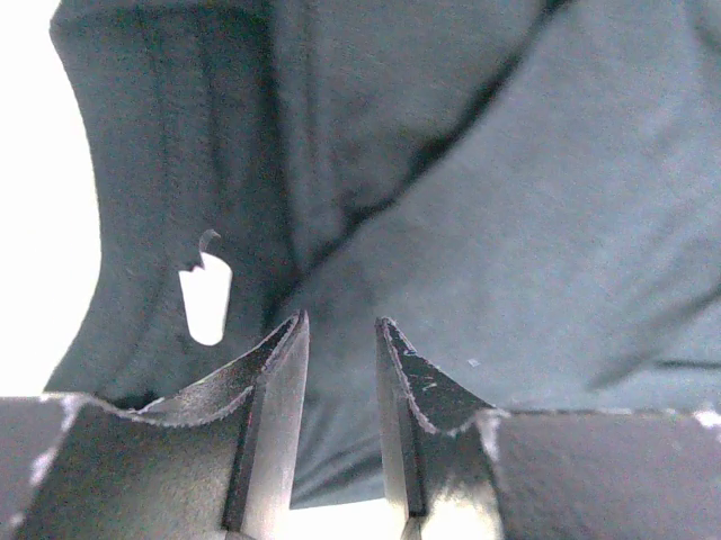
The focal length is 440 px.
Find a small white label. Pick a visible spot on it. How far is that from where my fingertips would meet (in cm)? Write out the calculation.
Where the fingertips would meet: pixel (341, 325), depth ≈ 14.9 cm
Small white label: pixel (206, 286), depth ≈ 12.7 cm
Forward = object depth - fingertip depth = 12.7 - 14.9 = -2.2 cm
Right of the fingertips ≈ -3.8 cm
Down from the fingertips ≈ -1.4 cm
Distance = √(forward² + right² + down²) = √((-2.2)² + (-3.8)² + (-1.4)²) = 4.6 cm
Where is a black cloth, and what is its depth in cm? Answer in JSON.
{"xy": [487, 173], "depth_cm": 13.3}
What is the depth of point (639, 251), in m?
0.191
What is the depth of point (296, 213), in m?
0.127
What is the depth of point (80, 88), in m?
0.095
